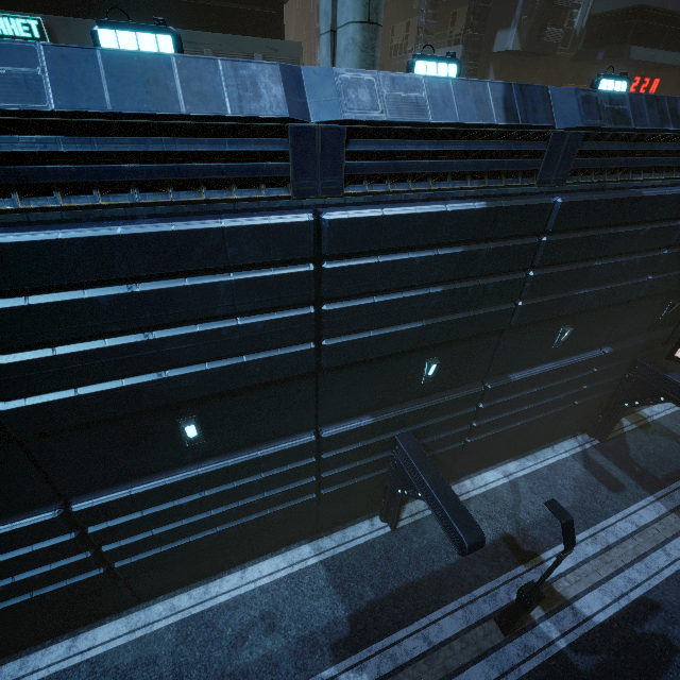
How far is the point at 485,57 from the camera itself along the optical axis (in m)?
18.1

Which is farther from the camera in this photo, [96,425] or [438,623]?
[438,623]

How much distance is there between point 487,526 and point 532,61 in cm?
2408

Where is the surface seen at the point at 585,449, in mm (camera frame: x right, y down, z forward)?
(12163, 5438, 16812)

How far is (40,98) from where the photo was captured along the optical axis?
4484 mm

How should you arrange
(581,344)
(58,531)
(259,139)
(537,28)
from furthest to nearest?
(537,28)
(581,344)
(58,531)
(259,139)

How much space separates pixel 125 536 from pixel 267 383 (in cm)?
553

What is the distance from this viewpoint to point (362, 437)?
33.8 feet

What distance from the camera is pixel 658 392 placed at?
14328 millimetres

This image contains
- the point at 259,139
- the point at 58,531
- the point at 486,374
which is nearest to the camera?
the point at 259,139

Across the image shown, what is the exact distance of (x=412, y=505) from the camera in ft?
46.4

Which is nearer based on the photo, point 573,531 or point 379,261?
point 379,261

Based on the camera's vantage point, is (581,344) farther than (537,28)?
No

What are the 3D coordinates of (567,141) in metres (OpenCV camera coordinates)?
(5.26, -4.57, 7.84)

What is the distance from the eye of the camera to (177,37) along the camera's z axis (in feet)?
18.7

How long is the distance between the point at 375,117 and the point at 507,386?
9659 mm

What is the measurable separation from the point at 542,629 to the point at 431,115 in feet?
49.3

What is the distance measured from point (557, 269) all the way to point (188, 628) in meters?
15.4

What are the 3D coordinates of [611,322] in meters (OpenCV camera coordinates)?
(10.19, -0.66, 12.76)

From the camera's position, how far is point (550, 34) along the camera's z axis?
16641 mm

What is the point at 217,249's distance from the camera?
18.9 feet

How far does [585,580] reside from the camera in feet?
39.5

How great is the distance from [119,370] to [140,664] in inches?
383
